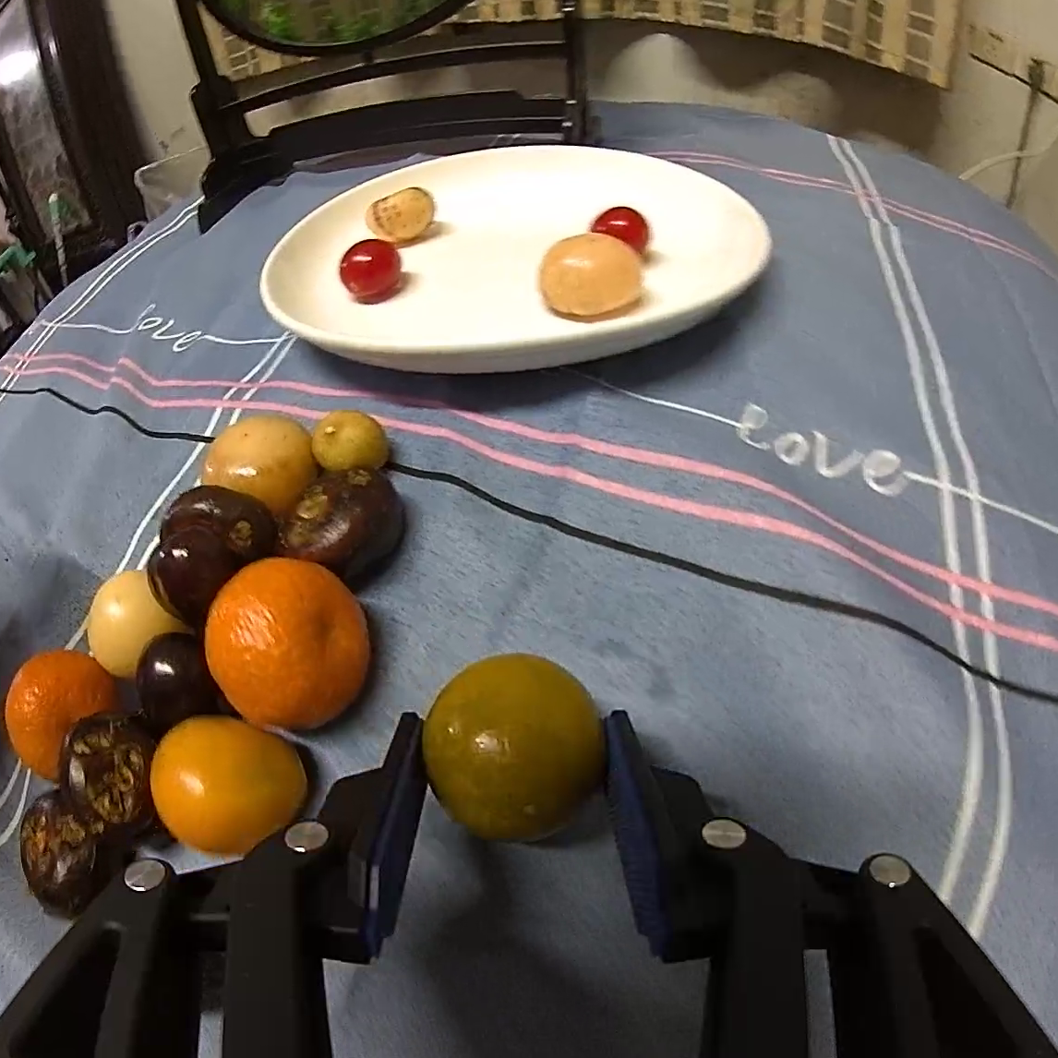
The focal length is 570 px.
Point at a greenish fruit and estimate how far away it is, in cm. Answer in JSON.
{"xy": [512, 745], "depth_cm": 10.0}
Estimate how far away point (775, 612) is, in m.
0.151
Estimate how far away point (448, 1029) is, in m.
0.105
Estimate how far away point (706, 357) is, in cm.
21.4
